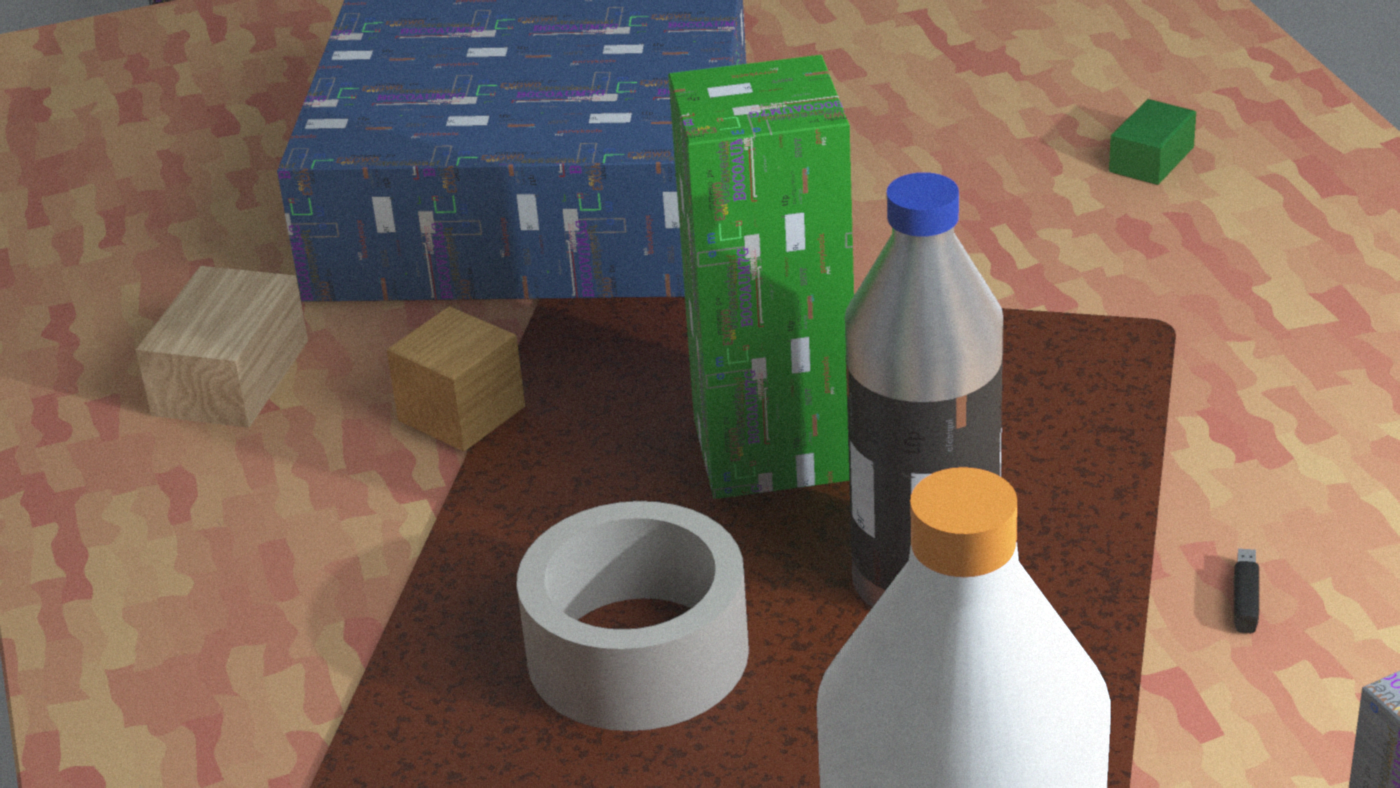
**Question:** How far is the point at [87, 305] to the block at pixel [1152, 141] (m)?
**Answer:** roughly 0.6 meters

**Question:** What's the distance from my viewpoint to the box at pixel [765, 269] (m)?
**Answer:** roughly 1.1 meters

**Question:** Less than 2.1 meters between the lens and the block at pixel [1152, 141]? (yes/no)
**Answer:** yes

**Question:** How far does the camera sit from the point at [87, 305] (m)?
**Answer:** roughly 1.4 meters

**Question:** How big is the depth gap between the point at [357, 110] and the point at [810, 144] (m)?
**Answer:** roughly 0.3 meters

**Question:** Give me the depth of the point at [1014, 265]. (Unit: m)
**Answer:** roughly 1.4 meters

